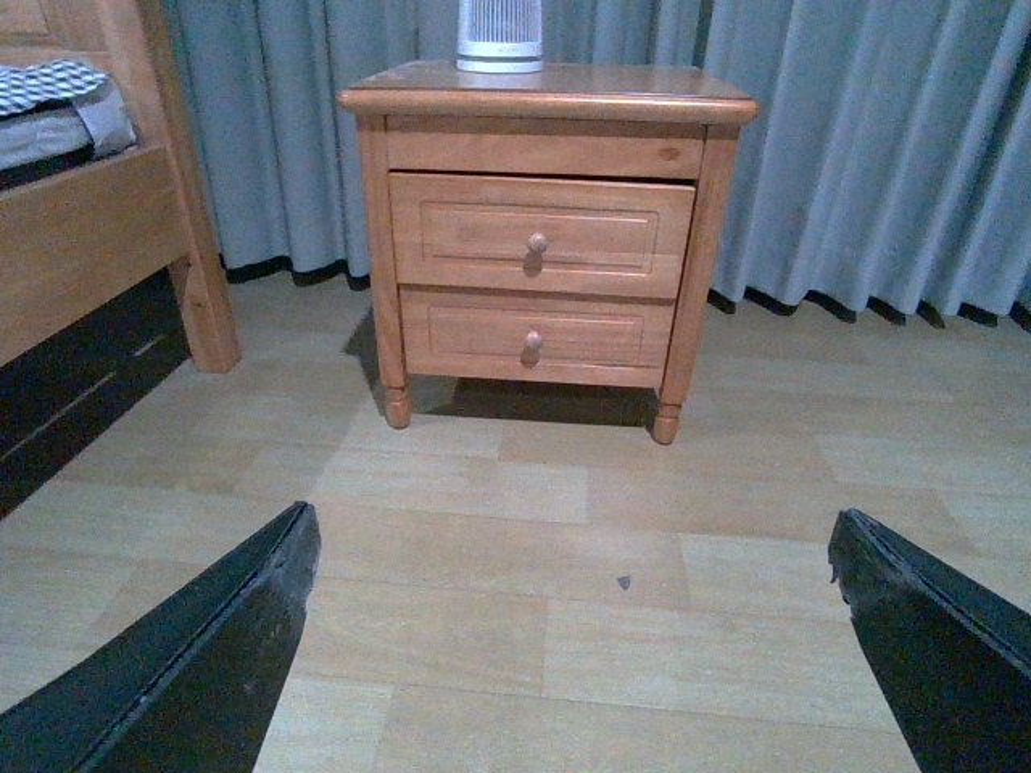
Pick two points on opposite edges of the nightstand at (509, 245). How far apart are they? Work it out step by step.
True size ≈ 43.0 cm
Edges: (369, 238), (714, 257)
Size in the image = √((714 - 369)² + (257 - 238)²) = 346 px
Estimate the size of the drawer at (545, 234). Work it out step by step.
True size ≈ 36.4 cm
Edges: (394, 226), (685, 242)
Size in the image = √((685 - 394)² + (242 - 226)²) = 291 px
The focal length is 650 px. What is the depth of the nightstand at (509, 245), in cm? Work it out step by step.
Depth = focal length · true size / size in the image = 650 · 43.0 / 346 = 80.8 cm
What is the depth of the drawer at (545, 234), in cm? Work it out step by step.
Depth = focal length · true size / size in the image = 650 · 36.4 / 291 = 81.3 cm
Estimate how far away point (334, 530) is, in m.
0.814
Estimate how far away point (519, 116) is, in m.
0.729
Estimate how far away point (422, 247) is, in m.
0.823
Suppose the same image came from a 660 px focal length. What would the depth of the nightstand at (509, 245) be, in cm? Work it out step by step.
Depth = focal length · true size / size in the image = 660 · 43.0 / 346 = 82.0 cm
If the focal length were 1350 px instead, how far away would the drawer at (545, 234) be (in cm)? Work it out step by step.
Depth = focal length · true size / size in the image = 1350 · 36.4 / 291 = 168.9 cm
